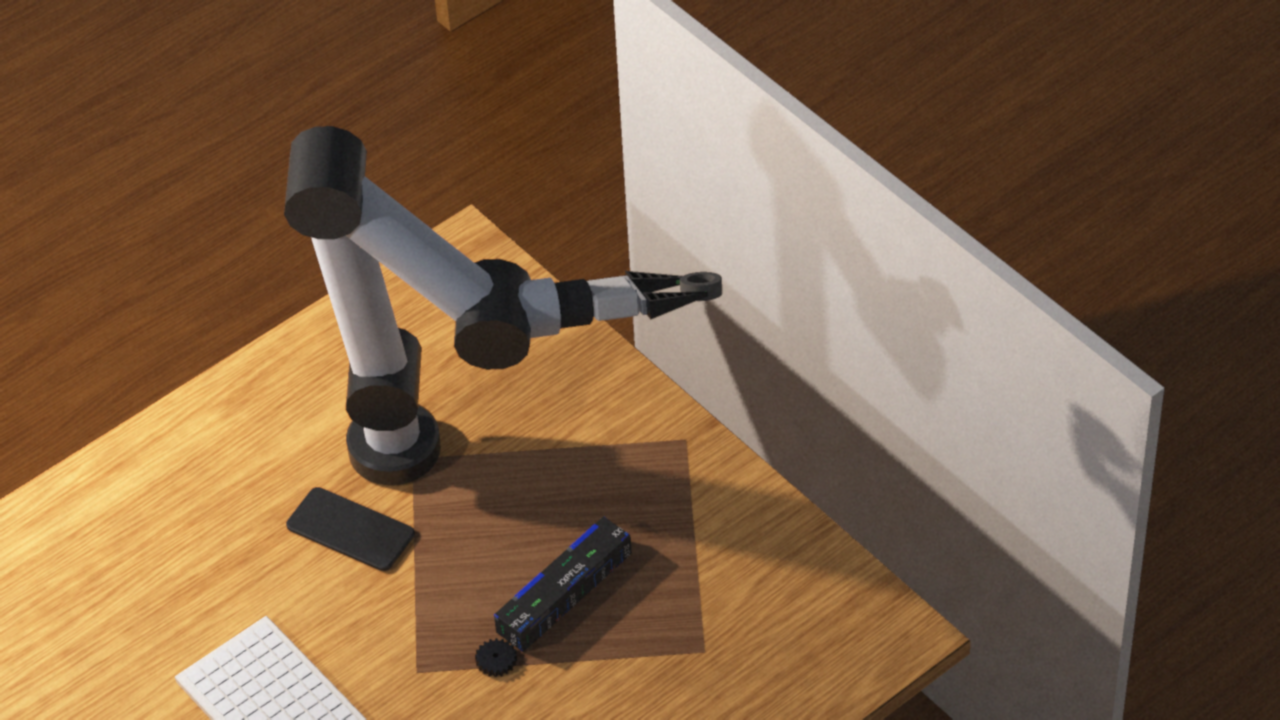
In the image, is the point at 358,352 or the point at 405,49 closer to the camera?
the point at 358,352

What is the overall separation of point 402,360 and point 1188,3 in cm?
208.1

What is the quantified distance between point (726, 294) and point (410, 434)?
2.105 ft

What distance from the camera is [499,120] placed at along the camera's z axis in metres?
5.381

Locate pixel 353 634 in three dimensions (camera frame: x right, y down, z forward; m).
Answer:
(-0.332, 0.318, 3.857)

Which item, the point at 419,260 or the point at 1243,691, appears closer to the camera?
the point at 419,260

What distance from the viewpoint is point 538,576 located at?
385.3 cm

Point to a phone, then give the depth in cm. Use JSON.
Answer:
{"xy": [350, 528], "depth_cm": 394.7}

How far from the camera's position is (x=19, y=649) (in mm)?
3861

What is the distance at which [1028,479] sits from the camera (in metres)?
4.062

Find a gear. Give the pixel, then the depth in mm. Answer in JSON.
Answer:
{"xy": [496, 657], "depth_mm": 3826}

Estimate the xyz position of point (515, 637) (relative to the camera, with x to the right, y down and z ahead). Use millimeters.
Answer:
(-143, 318, 3818)

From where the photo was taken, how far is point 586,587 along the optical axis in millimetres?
3869

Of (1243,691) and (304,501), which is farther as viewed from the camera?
(1243,691)

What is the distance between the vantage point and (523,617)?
3816mm

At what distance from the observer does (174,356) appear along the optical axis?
5.080 metres

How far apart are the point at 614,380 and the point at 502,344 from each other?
0.395m

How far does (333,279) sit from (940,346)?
779mm

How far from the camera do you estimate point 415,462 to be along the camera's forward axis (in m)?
3.976
